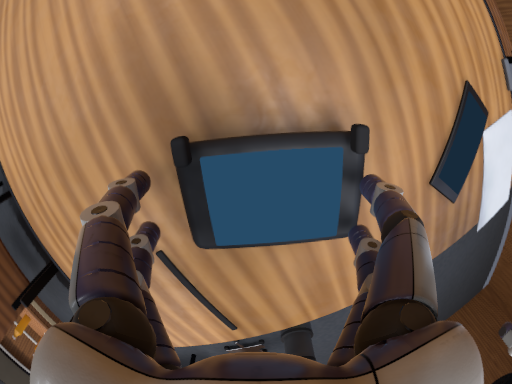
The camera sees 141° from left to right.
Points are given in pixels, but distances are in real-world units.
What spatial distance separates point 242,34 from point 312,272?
1.235ft

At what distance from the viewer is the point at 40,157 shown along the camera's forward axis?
0.249 meters

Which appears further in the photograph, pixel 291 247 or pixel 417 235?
pixel 291 247

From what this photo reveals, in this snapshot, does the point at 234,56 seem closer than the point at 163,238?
Yes

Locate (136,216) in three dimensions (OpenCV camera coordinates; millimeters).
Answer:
(-192, 39, 294)

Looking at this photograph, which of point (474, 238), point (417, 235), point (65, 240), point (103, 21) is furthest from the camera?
point (474, 238)

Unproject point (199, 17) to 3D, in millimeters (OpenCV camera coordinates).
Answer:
(-71, -219, 189)

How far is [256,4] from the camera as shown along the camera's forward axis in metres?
0.183

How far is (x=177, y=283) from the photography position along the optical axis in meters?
0.349

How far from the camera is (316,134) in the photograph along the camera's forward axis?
20.6 centimetres

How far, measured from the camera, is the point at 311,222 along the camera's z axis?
23.2 centimetres

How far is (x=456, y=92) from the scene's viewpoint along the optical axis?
0.208 meters

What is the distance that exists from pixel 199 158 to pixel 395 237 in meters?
0.185

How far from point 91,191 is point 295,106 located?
0.348 m

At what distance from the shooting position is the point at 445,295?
5.334ft

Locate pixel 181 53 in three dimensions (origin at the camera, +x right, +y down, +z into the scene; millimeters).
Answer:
(-93, -173, 207)

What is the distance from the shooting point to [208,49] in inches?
8.15

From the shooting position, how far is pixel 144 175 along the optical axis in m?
0.179

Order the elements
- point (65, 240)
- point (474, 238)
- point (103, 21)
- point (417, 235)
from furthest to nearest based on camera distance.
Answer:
point (474, 238)
point (65, 240)
point (103, 21)
point (417, 235)

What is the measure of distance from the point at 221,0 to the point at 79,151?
311 millimetres

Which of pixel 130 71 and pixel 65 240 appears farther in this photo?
pixel 65 240

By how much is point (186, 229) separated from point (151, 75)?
0.227 metres

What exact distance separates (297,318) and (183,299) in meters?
0.248
